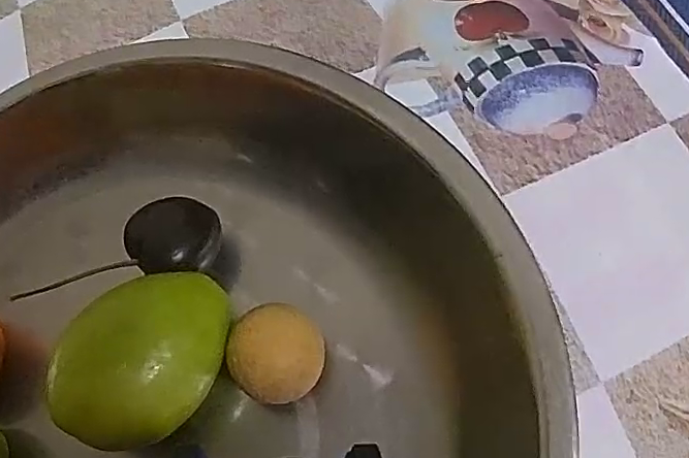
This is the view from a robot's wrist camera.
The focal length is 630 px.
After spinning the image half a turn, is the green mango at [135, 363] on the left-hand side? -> no
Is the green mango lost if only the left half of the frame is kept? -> no
